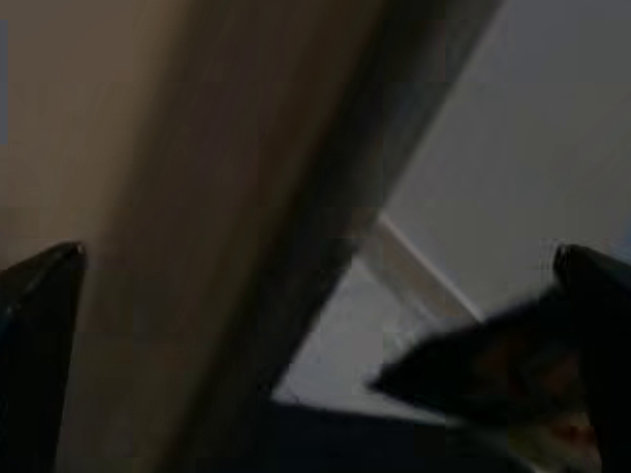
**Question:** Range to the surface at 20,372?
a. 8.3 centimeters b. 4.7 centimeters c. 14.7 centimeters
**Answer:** a. 8.3 centimeters

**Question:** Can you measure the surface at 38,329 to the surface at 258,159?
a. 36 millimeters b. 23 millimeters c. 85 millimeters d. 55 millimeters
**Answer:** a. 36 millimeters

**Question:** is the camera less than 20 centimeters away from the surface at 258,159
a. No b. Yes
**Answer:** b. Yes

